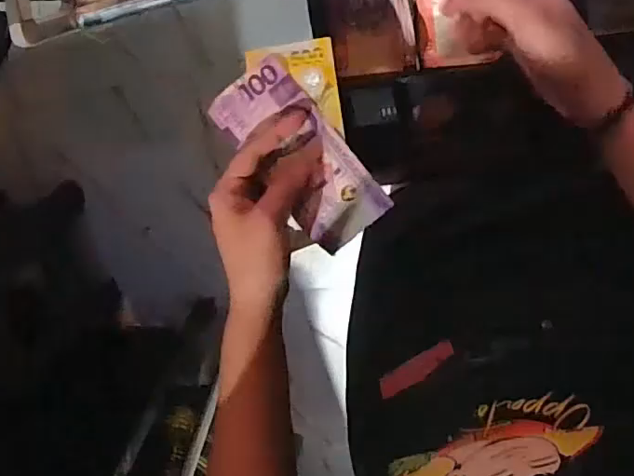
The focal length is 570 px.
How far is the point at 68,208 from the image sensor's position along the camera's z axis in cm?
149.9

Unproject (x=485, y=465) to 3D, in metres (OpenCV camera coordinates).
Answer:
(0.076, 0.115, 0.260)

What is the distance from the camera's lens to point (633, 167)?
0.982 feet

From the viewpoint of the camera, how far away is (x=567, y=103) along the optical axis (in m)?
0.307

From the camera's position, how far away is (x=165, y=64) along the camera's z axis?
3.929ft

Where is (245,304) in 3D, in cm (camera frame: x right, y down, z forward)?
(-5.1, 4.7, 39.9)

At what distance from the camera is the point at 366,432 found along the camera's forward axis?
0.476 meters

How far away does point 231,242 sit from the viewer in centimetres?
39.8

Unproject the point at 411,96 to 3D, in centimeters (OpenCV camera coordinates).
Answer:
(8.2, -12.5, 49.0)

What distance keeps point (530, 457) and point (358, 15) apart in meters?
0.375

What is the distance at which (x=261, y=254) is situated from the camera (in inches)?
15.39

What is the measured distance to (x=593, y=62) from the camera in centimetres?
28.5

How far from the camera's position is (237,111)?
0.416m
